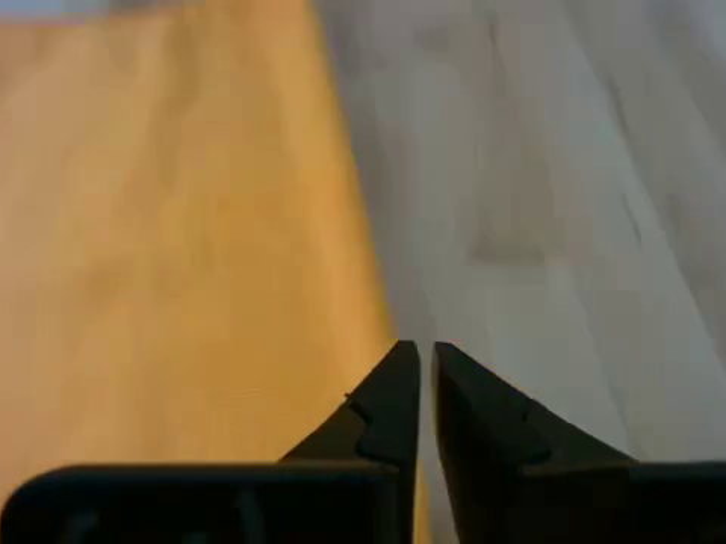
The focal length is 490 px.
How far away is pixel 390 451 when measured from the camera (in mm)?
60

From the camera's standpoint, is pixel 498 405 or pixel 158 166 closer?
pixel 498 405

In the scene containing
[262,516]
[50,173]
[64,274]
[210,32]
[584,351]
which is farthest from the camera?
[210,32]

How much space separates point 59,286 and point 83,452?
7.4cm

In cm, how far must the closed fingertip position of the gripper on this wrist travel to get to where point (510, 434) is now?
4.6

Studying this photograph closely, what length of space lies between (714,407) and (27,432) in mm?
263

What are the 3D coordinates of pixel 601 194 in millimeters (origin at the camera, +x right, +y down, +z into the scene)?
(111, -36, 224)

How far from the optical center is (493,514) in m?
0.063

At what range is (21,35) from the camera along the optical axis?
28.8 cm

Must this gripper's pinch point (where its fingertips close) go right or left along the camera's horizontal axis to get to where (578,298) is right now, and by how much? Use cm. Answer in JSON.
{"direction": "right", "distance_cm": 7.7}

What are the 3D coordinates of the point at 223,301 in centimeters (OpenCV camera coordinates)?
(-5.8, 1.2, 20.5)

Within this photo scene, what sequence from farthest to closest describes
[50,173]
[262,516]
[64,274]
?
[50,173]
[64,274]
[262,516]

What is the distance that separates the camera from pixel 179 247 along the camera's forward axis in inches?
8.53

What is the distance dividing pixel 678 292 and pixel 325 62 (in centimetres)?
20.6

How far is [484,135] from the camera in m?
0.241

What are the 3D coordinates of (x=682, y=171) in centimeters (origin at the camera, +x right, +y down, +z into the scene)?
(15.2, -4.8, 22.7)

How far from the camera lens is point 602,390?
0.186 m

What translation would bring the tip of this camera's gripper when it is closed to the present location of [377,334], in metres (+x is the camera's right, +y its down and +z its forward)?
(-0.008, 0.005, 0.085)

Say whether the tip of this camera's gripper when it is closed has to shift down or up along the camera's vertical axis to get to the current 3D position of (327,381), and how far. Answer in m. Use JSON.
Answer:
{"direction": "down", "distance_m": 0.022}

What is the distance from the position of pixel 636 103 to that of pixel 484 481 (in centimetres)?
24.6

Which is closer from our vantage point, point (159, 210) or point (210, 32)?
point (159, 210)

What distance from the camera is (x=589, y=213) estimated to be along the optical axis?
0.720 ft

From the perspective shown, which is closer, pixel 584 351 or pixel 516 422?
pixel 516 422

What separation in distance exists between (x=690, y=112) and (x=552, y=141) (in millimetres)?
74

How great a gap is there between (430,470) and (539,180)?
0.140m

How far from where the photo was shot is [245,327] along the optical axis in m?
0.199

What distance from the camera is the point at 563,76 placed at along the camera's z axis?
25.5cm
